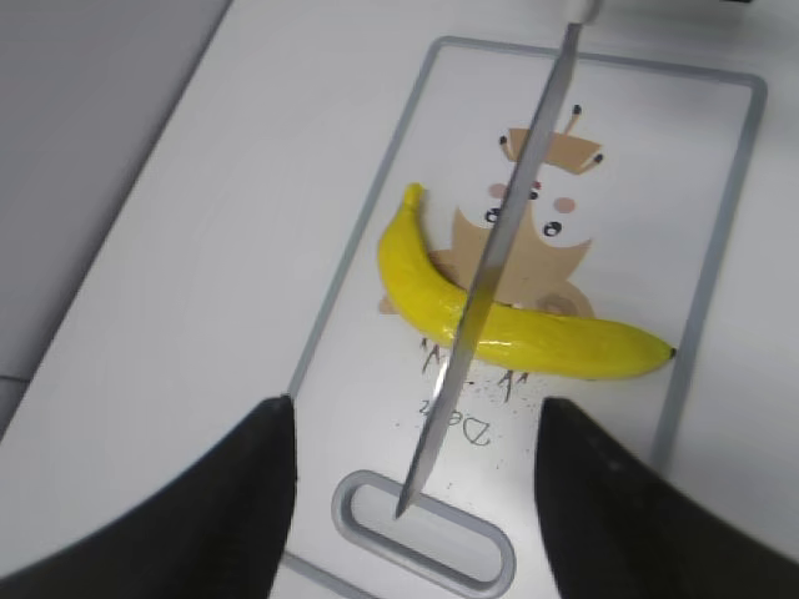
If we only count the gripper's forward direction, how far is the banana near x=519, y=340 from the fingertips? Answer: 20.6 cm more.
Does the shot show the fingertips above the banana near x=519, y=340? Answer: No.
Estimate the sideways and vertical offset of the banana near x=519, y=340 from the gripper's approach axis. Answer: Move the gripper 6.1 cm to the right and 7.7 cm down.
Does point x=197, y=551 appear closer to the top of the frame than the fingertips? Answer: No.
